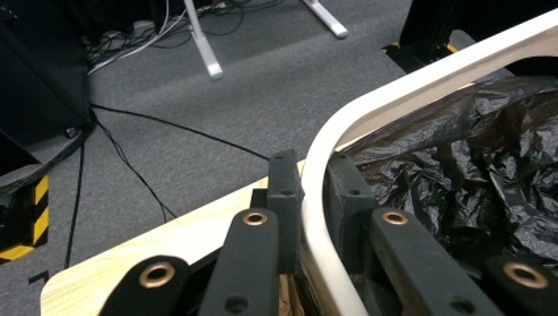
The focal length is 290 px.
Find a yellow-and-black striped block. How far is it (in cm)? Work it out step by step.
Position in the image: (29, 200)
Edges: (10, 218), (48, 221)
Size in pixels = √((48 - 10)² + (221 - 218)²) = 38 px
Actual size ≈ 14.6 cm
Depth = focal length × actual size / size in pixels = 290 × 14.6 / 38 = 111.4 cm
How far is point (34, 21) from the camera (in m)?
1.123
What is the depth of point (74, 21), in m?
1.521
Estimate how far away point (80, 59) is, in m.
1.463
